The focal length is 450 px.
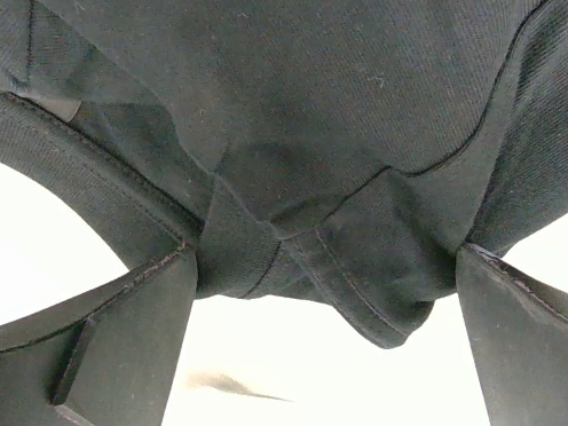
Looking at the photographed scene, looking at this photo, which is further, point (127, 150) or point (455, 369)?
point (455, 369)

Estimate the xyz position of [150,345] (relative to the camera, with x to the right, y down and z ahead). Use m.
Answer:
(-0.033, 0.033, 0.116)

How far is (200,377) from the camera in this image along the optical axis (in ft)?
0.86

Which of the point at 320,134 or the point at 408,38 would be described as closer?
the point at 408,38

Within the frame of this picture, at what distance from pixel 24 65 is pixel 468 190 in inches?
4.73

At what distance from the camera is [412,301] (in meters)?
0.15

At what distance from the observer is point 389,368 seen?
0.21 m

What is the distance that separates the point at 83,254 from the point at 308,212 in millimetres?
109

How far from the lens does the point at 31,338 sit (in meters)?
0.08

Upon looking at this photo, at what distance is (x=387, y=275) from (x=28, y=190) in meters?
0.13

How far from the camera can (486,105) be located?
100 mm

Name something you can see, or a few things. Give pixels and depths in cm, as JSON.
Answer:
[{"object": "black t-shirt", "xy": [315, 72], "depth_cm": 10.7}]

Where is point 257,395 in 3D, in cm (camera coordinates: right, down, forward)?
(-1.5, 10.6, 26.4)

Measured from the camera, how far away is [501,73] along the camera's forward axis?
3.72 inches

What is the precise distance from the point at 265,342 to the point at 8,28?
0.531 feet

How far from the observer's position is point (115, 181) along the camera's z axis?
5.66 inches

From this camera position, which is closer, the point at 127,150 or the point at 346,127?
the point at 346,127

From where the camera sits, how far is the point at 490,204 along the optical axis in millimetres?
119
